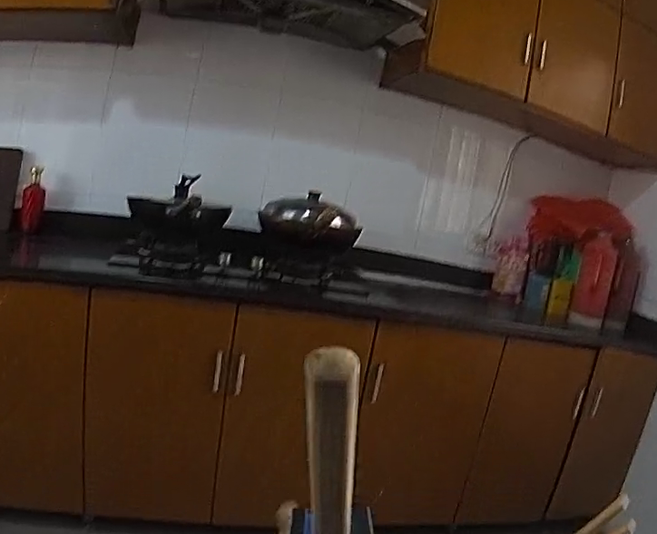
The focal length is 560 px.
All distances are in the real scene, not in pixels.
[INFO] the point at (9, 153) / the point at (255, 462) distance: 1.35 meters
[INFO] the point at (9, 153) camera distance: 1.71 meters
[INFO] range to the point at (128, 391): 1.39 meters
[INFO] the point at (530, 238) range from camera: 2.17 meters
[INFO] depth order the point at (255, 462) vs the point at (216, 14) - farther: the point at (216, 14)
[INFO] 3D dist the point at (259, 79) to the point at (530, 238): 1.22 meters
